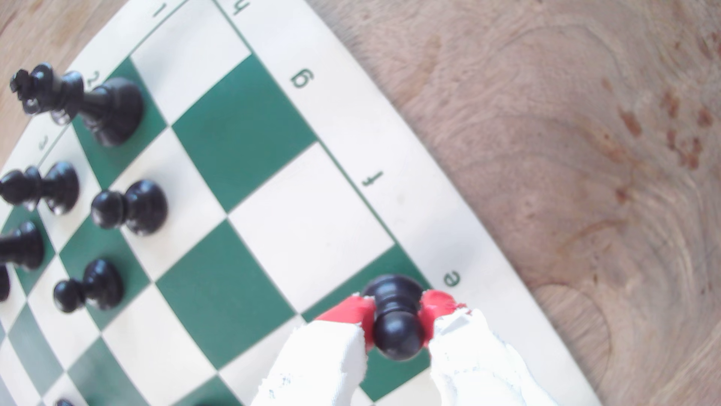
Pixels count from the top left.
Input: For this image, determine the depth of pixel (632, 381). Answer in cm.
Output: 13.3 cm.
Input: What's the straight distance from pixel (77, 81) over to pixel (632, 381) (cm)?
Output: 21.0 cm.
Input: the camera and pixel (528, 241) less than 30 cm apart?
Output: Yes.
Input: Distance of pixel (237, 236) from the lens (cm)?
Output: 13.7 cm.
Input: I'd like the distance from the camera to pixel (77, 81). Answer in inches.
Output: 4.1 in.
